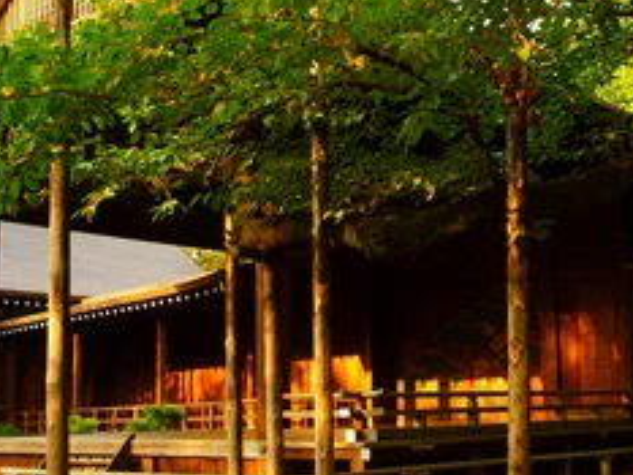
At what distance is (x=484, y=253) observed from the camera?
52.2 feet

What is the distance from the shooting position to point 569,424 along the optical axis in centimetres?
1316

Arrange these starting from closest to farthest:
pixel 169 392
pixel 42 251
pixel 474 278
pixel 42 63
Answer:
pixel 42 63
pixel 474 278
pixel 169 392
pixel 42 251

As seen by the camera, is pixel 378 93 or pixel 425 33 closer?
pixel 425 33

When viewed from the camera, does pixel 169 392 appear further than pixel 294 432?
Yes

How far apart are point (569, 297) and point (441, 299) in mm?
2460

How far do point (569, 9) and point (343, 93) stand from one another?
5.08ft

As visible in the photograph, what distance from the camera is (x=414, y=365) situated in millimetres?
17282

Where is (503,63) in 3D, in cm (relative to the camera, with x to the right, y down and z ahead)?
(96, -88, 469)

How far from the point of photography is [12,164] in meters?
5.41

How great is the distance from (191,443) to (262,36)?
970cm

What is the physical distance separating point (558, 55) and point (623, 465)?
35.3ft

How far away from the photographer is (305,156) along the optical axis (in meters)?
6.79

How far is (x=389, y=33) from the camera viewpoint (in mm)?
4993

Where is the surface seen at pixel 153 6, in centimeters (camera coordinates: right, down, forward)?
(-78, -112, 467)

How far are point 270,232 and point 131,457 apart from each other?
27.7 feet

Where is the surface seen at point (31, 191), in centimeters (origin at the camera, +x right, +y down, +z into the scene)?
(-168, -27, 573)

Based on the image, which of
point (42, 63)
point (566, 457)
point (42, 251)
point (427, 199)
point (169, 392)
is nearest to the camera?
point (42, 63)

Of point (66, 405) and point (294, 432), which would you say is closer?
point (66, 405)

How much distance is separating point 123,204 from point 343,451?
414cm

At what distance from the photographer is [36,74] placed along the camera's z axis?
4385 mm

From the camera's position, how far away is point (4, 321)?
2527 centimetres

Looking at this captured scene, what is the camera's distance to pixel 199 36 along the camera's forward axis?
493cm
